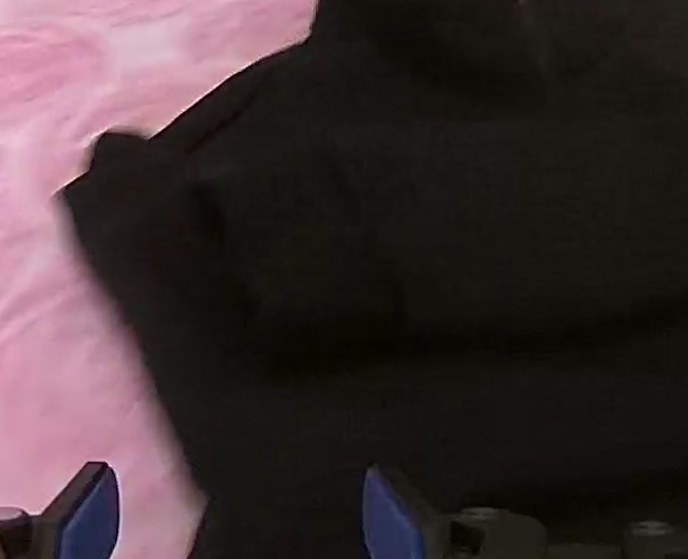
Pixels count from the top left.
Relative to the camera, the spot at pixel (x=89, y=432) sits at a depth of 10.7 inches.
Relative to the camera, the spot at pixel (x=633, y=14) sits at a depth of 16.3 inches.
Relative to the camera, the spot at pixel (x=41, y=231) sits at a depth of 13.5 inches.
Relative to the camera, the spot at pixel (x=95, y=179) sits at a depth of 11.9 inches.
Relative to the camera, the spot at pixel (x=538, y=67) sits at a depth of 15.1 inches.
